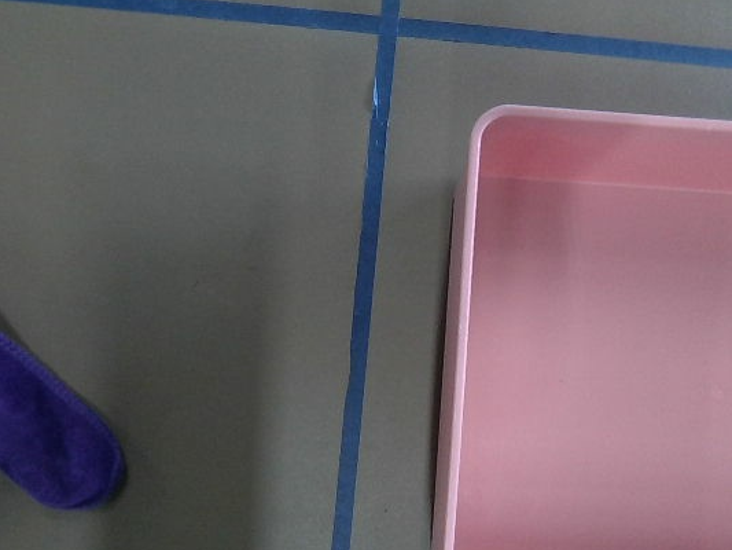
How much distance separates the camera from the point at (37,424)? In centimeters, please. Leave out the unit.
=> 34.4
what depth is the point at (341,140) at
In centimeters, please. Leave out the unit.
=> 35.2
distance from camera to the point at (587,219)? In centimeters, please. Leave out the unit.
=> 35.0
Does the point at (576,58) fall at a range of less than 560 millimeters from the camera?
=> Yes.
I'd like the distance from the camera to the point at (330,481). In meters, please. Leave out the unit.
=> 0.352
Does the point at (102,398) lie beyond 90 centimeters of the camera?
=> No.
